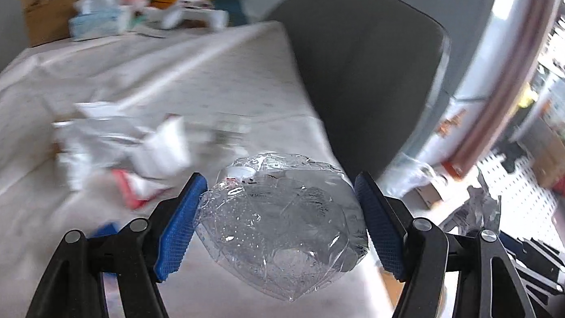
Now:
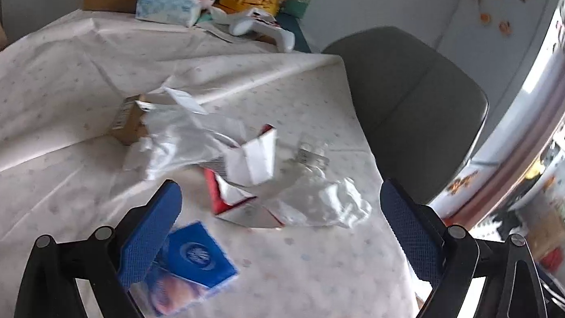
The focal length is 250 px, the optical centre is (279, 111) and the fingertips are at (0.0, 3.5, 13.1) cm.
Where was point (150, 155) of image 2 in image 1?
[67, 168]
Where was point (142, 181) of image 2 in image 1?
[71, 192]
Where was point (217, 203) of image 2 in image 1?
[129, 200]
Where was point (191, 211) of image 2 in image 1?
[112, 211]
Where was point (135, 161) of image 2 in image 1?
[62, 176]
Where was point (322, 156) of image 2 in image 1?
[239, 133]
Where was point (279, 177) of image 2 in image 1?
[197, 161]
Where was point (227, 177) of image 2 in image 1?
[143, 172]
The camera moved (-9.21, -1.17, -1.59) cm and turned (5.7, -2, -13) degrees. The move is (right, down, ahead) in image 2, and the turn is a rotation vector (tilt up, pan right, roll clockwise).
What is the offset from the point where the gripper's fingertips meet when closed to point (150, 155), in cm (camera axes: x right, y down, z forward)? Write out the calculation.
Same point in image 1: (67, 168)
Lens distortion: too large to triangulate
Estimated depth ≈ 18.4 cm
Right of the camera ≈ -10.6 cm
Down from the camera ≈ 3.6 cm
Offset = (right, down, depth) − fingertips = (-10.6, 3.6, 18.4) − (0.0, 3.5, 13.1) = (-10.6, 0.1, 5.3) cm
Between the fingers? no
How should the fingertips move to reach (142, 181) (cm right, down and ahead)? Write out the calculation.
Same point in image 1: (71, 192)
Lens distortion: too large to triangulate
Estimated depth ≈ 20.0 cm
Right of the camera ≈ -12.7 cm
Down from the camera ≈ 6.4 cm
Offset = (right, down, depth) − fingertips = (-12.7, 6.4, 20.0) − (0.0, 3.5, 13.1) = (-12.7, 2.9, 6.9) cm
Between the fingers? no
